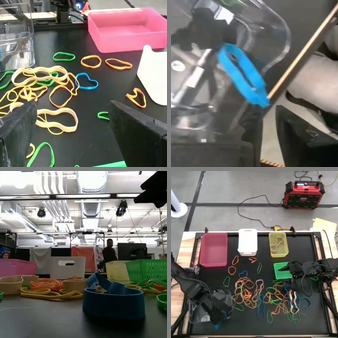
Estimate how far from the lens pixel (24, 135) is. (Unit: centimeters) Round it.
Answer:
about 8 cm
how far between pixel (46, 149) and pixel (112, 70)
(Unit: centimeters) Round it.
Answer:
about 28 cm
Judge whether pixel (112, 70) lies more than 20 cm away from the camera. Answer yes or no.
Answer:
yes
How much farther into the scene does pixel (73, 15) lie than pixel (120, 138)? (Unit: centimeters) Round it.
Answer:
about 53 cm
